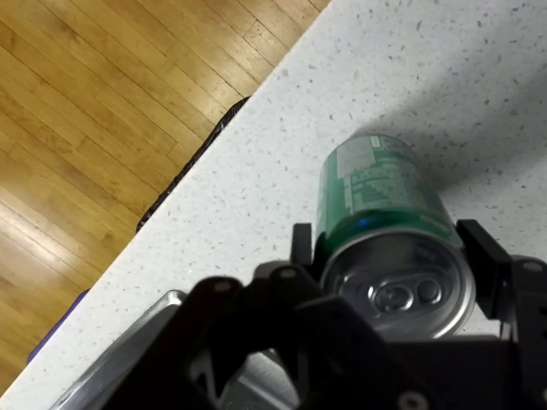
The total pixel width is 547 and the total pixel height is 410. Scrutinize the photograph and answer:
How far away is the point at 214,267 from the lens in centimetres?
28.2

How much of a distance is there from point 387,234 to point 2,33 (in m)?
1.320

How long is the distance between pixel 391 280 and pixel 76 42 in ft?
3.929

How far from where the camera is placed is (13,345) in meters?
1.610

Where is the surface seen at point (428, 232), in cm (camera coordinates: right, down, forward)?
(4.9, 0.9, 12.9)

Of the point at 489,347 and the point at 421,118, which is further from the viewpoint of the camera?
the point at 421,118

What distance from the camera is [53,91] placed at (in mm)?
1177

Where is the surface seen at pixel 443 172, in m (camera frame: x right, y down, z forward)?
(0.095, -0.018, 0.228)

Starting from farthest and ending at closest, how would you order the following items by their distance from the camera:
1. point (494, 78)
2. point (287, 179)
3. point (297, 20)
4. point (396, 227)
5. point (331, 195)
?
1. point (297, 20)
2. point (287, 179)
3. point (494, 78)
4. point (331, 195)
5. point (396, 227)

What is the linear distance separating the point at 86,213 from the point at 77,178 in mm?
115

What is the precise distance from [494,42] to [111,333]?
1.037 feet

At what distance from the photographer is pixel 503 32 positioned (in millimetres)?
194

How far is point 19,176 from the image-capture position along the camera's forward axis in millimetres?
1306

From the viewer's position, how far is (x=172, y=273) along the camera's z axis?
0.290 m

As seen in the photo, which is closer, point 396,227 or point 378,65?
point 396,227

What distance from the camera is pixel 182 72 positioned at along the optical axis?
1.094 m

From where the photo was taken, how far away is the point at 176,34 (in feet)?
3.468

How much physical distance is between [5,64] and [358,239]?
1324 millimetres

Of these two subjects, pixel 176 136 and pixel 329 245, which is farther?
pixel 176 136

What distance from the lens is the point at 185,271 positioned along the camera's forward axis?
0.288 meters

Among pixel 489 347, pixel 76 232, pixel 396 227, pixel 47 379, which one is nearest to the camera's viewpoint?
pixel 489 347

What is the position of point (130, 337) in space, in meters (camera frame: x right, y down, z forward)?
(-0.104, 0.098, 0.316)

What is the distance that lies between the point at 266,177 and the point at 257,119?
0.114 feet
